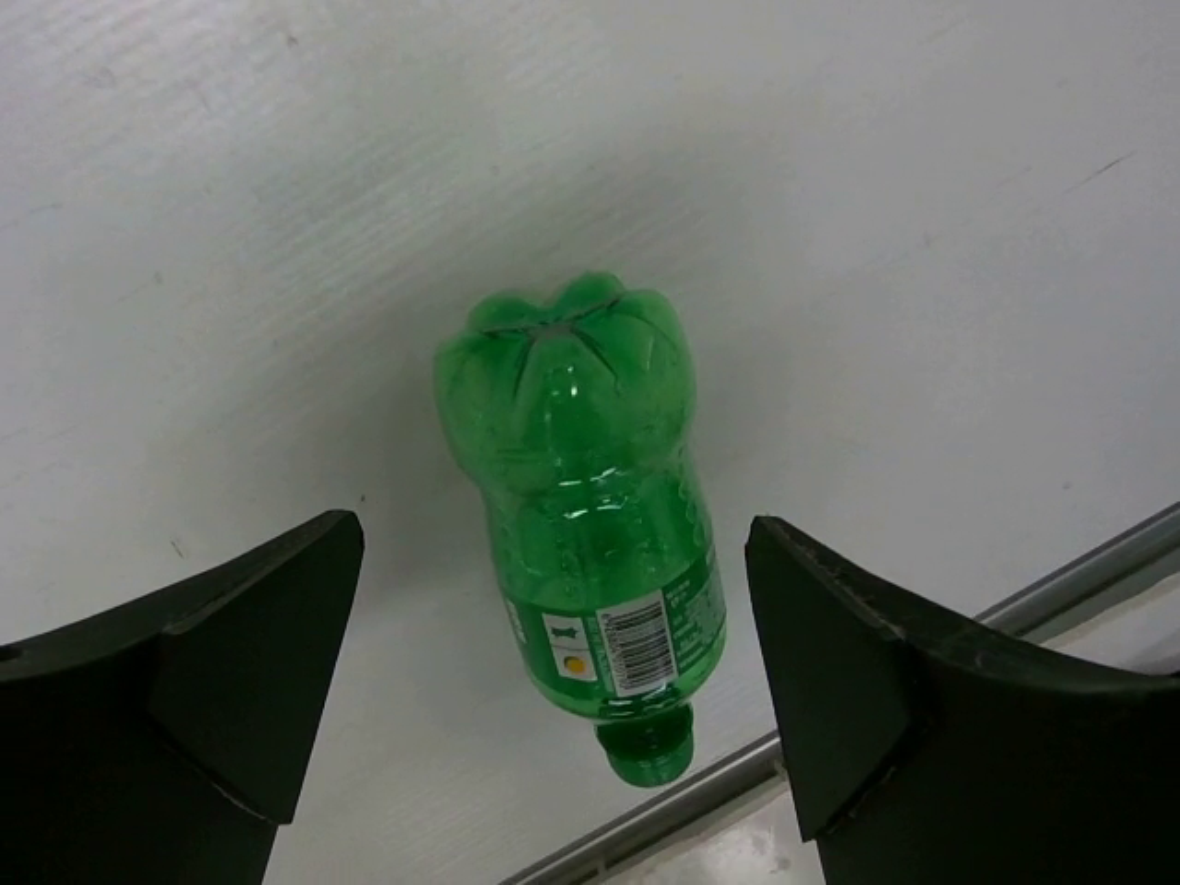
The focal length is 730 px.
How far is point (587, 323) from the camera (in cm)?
15.7
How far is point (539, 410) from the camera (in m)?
0.15
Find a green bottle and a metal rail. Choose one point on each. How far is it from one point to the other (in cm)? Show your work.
Green bottle: pixel (566, 395), depth ≈ 15.3 cm
Metal rail: pixel (1140, 557), depth ≈ 30.2 cm
Difference across the image ≈ 24.7 cm
Depth difference = 30.2 - 15.3 = 14.9 cm
Straight-line distance = √(difference across the image² + depth difference²) = √(24.7² + 14.9²) = 28.8 cm
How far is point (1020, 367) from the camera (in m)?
0.24
